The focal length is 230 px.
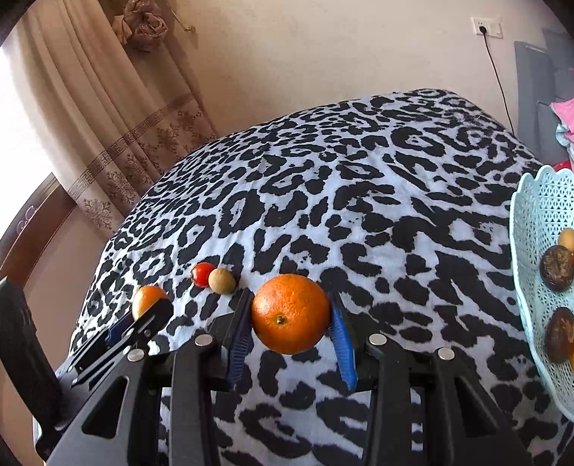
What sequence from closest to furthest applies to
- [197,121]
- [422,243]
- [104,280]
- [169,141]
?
[422,243] → [104,280] → [169,141] → [197,121]

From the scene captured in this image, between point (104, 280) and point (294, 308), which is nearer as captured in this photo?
point (294, 308)

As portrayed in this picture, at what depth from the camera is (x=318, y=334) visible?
9.9 cm

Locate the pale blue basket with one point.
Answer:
(536, 225)

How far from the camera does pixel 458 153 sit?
21.8 centimetres

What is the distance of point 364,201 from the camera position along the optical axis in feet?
0.748

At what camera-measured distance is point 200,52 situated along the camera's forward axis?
2.828 feet

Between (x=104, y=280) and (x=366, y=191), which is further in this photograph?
(x=104, y=280)

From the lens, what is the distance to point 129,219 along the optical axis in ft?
1.394

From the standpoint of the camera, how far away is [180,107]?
103.6 centimetres

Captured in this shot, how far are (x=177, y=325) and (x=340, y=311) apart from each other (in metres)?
0.196

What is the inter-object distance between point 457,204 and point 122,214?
90.5cm

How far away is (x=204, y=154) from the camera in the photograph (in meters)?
0.500

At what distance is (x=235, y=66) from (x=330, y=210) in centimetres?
108.9

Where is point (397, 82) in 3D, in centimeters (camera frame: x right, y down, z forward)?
(49.6, -68.3, 79.7)

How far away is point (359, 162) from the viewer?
27.1cm

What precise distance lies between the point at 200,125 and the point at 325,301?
130.8 centimetres

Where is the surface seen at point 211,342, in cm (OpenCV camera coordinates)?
(-2.7, 3.9, 7.3)
